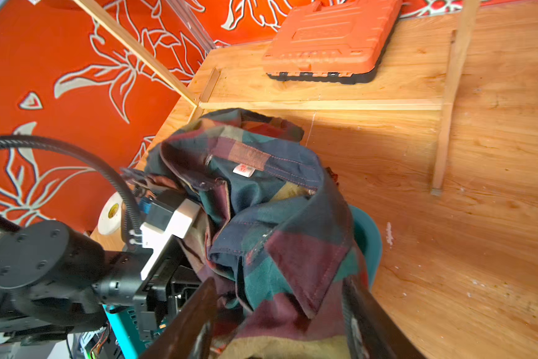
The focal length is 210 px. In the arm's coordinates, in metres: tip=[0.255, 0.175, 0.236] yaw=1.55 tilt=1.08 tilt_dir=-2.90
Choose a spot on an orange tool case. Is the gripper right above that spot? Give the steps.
Orange tool case: pixel (330, 42)
Spot straight below the gripper: (356, 301)
Error right in the image ≈ 0.031 m (measured in the arm's xy plane; from this camera angle, the point appears left of the landing spot)
Error up in the image ≈ 0.418 m
Image right, in the arm's axes = (cos(yaw), sin(yaw)) = (cos(1.55), sin(1.55)) = (0.021, 1.000)
Image up, in the arm's axes = (-sin(yaw), cos(yaw)) = (-1.000, 0.021)
Move = error right · image right + error up · image up = 0.031 · (0.021, 1.000) + 0.418 · (-1.000, 0.021) = (-0.417, 0.040) m
Goal = tip + move = (0.255, 0.175) + (-0.417, 0.040) = (-0.162, 0.215) m
Length of the move = √((-0.417)² + 0.040²) = 0.419 m
Lined up (within 0.02 m)? 0.419 ≥ 0.02, so no
